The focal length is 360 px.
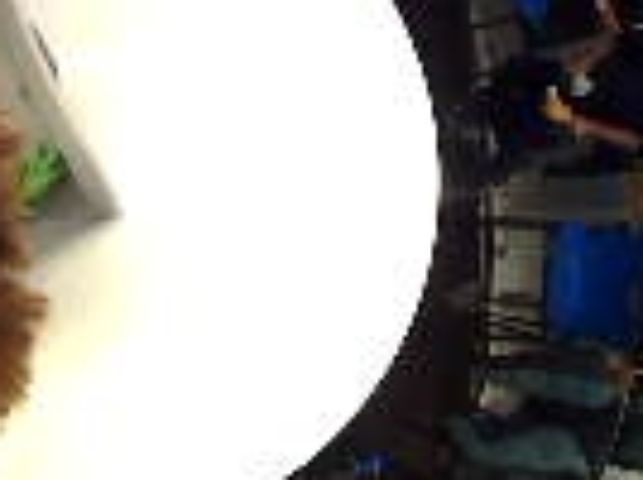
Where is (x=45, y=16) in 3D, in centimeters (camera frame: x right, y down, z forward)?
(-29.2, -24.4, 27.0)

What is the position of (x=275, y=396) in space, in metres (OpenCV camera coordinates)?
(-0.058, 0.220, 0.484)

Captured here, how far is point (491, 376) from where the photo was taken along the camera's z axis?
1466 millimetres

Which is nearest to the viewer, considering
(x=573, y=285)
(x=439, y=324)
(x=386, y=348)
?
(x=386, y=348)

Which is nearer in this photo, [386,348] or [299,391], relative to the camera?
[299,391]

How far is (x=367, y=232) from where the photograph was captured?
23.00 inches

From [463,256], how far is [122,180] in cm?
229.1

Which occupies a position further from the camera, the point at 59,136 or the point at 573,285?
the point at 573,285

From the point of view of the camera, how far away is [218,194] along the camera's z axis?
0.42m

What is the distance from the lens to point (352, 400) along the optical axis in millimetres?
582

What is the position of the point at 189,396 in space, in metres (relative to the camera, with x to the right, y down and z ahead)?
(-0.154, 0.194, 0.402)

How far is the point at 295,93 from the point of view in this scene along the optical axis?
0.49 m

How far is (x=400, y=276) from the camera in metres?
0.64

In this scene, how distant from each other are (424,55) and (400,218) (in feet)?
6.15

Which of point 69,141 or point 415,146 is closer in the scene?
point 69,141

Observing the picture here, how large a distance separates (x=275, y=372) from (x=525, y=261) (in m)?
2.73

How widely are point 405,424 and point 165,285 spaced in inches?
74.42

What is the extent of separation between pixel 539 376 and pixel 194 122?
1.55 m

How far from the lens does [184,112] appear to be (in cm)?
38.6

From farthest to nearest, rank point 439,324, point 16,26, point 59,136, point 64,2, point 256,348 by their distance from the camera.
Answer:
1. point 439,324
2. point 256,348
3. point 64,2
4. point 59,136
5. point 16,26

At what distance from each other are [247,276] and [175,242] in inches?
4.11

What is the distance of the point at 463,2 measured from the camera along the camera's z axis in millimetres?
2484

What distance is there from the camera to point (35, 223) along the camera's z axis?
28.3cm
